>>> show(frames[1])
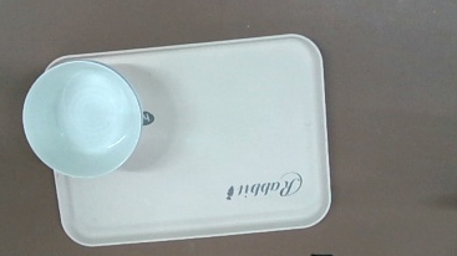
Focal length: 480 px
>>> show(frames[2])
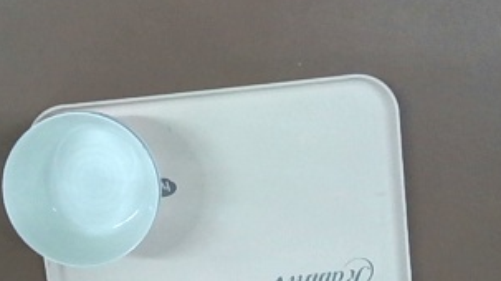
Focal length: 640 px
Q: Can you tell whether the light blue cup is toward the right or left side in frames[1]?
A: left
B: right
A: A
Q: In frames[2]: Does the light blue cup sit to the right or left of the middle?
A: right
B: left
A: B
